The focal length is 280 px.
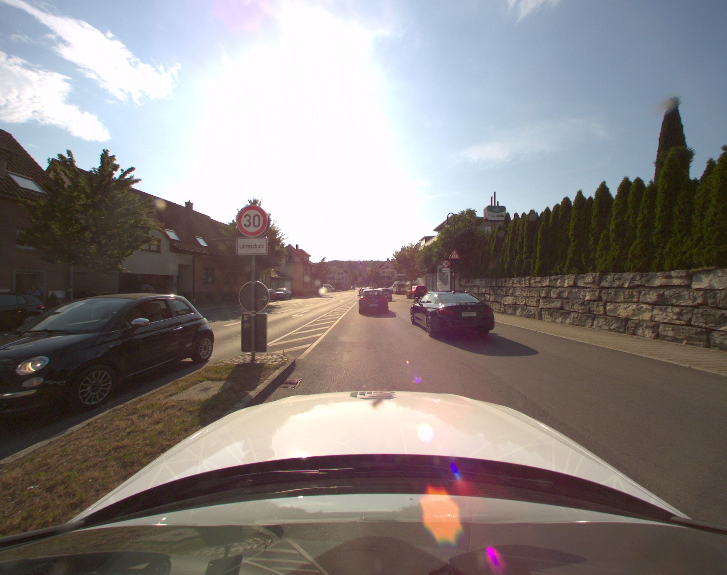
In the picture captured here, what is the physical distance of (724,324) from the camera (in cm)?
597

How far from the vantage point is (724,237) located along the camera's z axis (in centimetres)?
644

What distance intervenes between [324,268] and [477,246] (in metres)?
42.7

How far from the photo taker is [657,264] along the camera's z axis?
7.79m

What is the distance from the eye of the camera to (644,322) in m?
7.51

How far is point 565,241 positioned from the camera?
37.0 feet

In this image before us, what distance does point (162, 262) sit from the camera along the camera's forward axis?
892 inches

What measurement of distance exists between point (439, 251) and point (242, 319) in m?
16.1

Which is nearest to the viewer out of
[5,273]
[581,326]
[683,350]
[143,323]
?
[143,323]

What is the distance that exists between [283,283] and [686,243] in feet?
148

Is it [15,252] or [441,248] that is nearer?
[15,252]

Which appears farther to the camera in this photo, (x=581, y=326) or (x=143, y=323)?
(x=581, y=326)

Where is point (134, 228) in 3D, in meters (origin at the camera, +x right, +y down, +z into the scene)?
(-12.52, -3.15, 15.30)

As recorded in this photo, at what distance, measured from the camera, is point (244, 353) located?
673 cm

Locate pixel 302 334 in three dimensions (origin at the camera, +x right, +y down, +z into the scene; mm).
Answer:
(-2122, 1614, 9716)

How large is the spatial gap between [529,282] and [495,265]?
370cm

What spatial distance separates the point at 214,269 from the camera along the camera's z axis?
2905 cm

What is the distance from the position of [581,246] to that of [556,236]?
1.44 meters

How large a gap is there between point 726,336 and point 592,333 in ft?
8.36

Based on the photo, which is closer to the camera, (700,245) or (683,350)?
(683,350)

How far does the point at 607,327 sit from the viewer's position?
8.55m

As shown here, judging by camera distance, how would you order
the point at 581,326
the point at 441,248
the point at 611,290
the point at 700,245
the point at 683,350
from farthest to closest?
the point at 441,248 > the point at 581,326 > the point at 611,290 > the point at 700,245 > the point at 683,350

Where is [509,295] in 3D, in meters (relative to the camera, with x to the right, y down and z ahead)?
(7.66, 0.43, 14.37)
